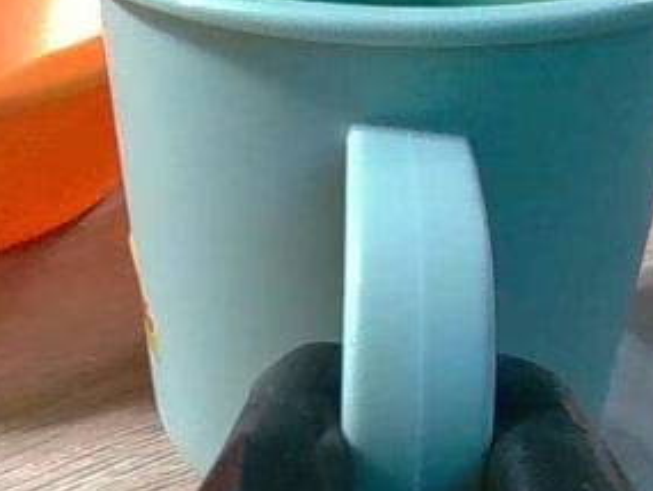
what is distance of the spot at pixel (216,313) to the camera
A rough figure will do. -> The spot at pixel (216,313) appears at a camera distance of 12 centimeters.
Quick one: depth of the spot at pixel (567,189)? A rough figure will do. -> The spot at pixel (567,189) has a depth from the camera of 10 centimeters.
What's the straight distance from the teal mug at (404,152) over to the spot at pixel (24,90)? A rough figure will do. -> Between the teal mug at (404,152) and the spot at pixel (24,90), the distance is 9 centimeters.
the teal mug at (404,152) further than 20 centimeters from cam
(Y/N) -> N.
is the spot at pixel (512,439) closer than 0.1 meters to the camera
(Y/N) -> Y.
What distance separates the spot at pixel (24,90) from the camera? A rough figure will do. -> Seen from the camera, the spot at pixel (24,90) lies at a depth of 16 centimeters.
